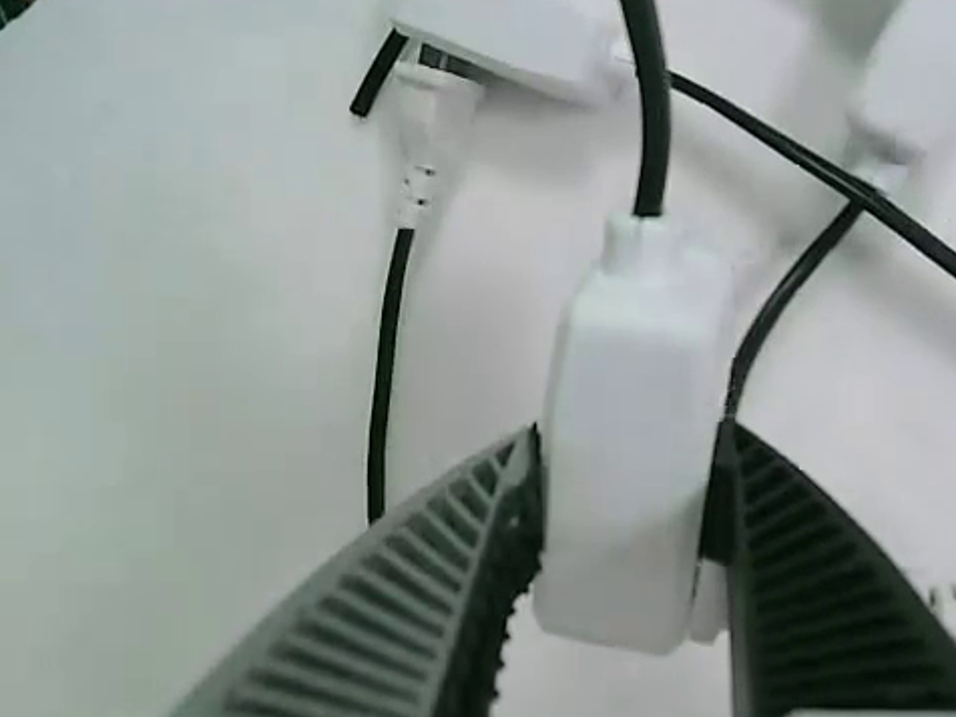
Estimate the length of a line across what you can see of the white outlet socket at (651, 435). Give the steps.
Physical span: about 2.3 cm
Endpoints: (542, 419), (711, 444)
Span in pixels = sqrt((711 - 542)^2 + (444 - 419)^2) = 171 px
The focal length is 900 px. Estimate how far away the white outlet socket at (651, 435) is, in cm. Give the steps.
Distance = focal length * physical span / span in pixels = 900 * 2.3 / 171 = 12.1 cm
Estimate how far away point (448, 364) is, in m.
0.239
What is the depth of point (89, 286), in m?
0.273
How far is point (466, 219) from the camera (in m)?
0.242
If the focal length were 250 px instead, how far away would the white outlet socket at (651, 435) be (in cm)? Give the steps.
Distance = focal length * physical span / span in pixels = 250 * 2.3 / 171 = 3.4 cm
